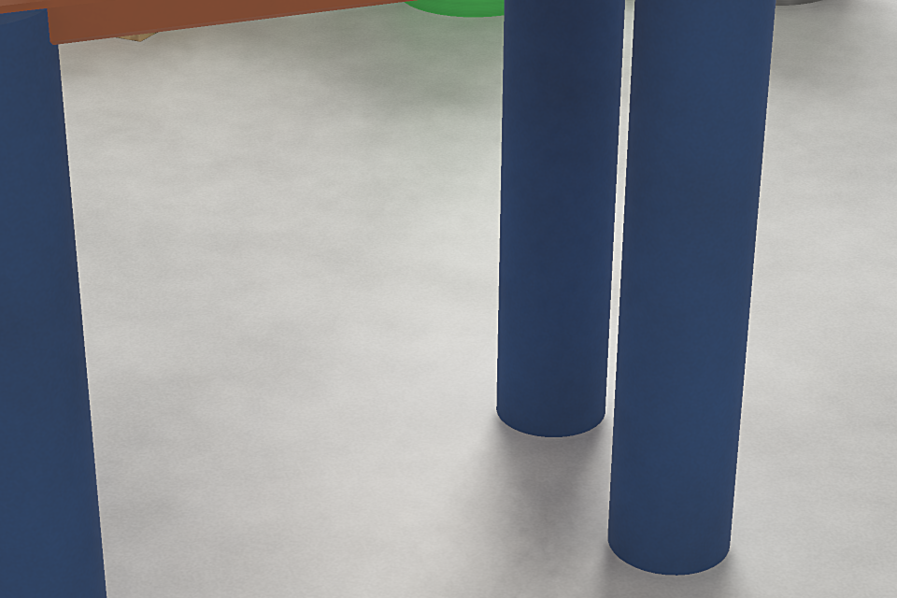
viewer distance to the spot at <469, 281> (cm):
57.1
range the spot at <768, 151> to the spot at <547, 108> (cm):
22.2
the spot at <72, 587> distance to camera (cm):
38.1
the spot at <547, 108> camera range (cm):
45.4
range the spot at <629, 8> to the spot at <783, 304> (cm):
26.1
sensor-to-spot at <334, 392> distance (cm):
51.3
